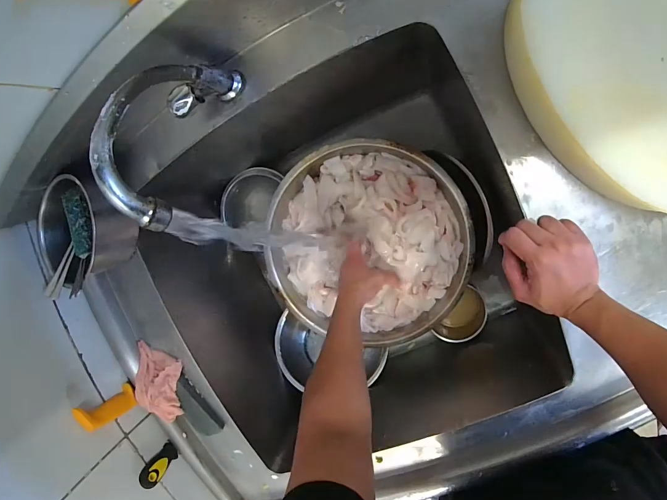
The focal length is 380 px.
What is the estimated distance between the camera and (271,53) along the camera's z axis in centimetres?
42.7

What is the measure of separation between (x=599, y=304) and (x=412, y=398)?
0.373 metres

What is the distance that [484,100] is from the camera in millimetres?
381

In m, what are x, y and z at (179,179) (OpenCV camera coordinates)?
(-0.311, -0.148, 0.710)

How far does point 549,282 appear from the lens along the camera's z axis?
0.353 meters

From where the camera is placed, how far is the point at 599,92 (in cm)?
27.9

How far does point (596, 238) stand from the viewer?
0.370 m

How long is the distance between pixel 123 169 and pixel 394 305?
0.518 metres

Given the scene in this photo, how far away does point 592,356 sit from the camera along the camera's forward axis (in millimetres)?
397

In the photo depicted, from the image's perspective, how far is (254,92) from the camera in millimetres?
448

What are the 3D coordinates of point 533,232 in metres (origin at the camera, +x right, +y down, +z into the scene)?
(0.213, -0.024, 0.368)

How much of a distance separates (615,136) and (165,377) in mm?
672

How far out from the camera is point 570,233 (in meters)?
0.351

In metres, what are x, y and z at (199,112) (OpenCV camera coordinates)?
(-0.183, -0.184, 0.459)

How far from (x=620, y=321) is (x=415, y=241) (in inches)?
15.47

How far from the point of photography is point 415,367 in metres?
0.724

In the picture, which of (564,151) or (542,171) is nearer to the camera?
(564,151)

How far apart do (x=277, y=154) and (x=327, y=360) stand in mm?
447

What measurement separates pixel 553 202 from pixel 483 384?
1.121ft
